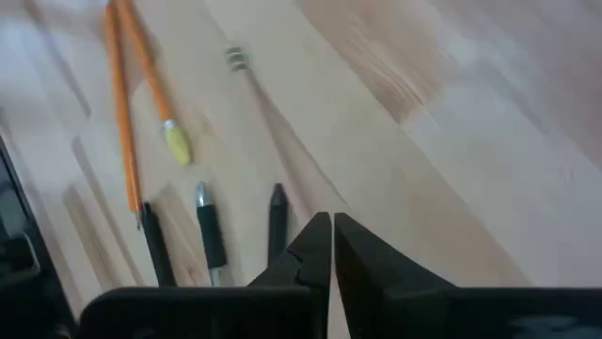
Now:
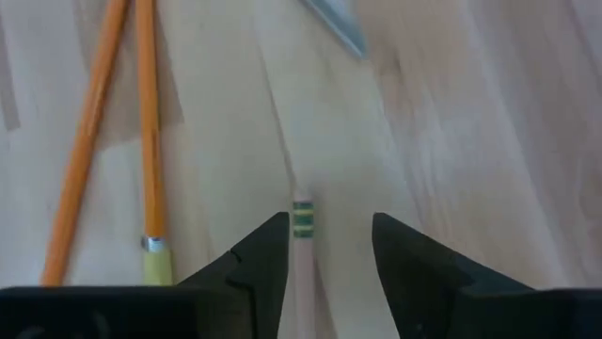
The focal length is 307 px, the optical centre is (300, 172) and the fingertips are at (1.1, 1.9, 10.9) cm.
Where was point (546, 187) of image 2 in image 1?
out of view
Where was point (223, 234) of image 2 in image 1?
[205, 104]
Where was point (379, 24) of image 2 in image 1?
out of view
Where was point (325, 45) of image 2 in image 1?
out of view
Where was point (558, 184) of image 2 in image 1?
out of view
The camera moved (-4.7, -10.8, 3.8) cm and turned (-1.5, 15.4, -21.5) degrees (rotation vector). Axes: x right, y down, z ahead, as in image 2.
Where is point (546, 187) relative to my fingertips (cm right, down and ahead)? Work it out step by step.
Same point in image 1: out of view, so can't triangulate
Depth ~ 11.3 cm
Right of the camera ~ 9.2 cm
Down from the camera ~ 0.6 cm
From the fingertips = (right, down, depth) - fingertips = (9.2, 0.6, 11.3) - (1.1, 1.9, 10.9) = (8.1, -1.3, 0.4) cm
Between the fingers? no
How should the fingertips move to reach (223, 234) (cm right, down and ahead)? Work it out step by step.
Same point in image 1: (205, 104)
Lens distortion: small
Without the rotation = (205, 104) rotated by (1.5, -15.4, 21.5) degrees = (144, 37)
Parallax in y = 37 - 234 = -197 px
Pixels from centre = 37 - 172 = -135 px
Depth = (focal length * move down - pixels from centre * move ahead) / parallax = (307 * (-10.8) - (-135) * 3.8) / (-197) = (-3315.6 - (-513)) / (-197) = -2802.6 / (-197) = 14.2 cm
Right of the camera = (x - centre x) * depth / focal length = (223 - 300) * 14.2 / 307 = -3.6 cm
Down from the camera = (y - centre y) * depth / focal length = (234 - 172) * 14.2 / 307 = 2.9 cm
From the fingertips = (right, down, depth) - fingertips = (-3.6, 2.9, 14.2) - (1.1, 1.9, 10.9) = (-4.7, 1.0, 3.3) cm
Between the fingers? no
